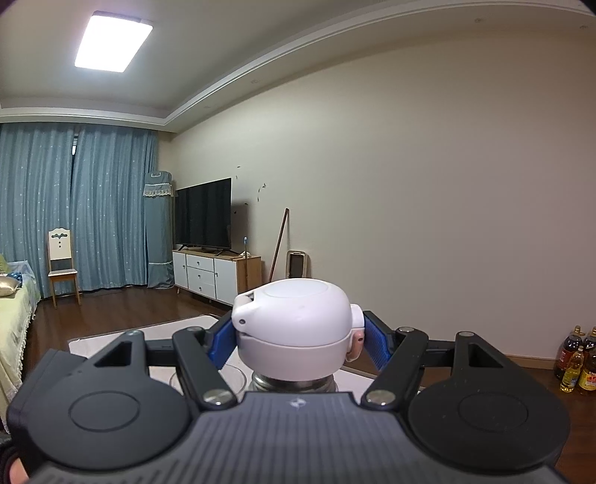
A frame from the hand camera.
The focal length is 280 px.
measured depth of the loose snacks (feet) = No loose snacks in view
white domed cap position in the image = (x=294, y=328)
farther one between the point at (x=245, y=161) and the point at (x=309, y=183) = point at (x=245, y=161)
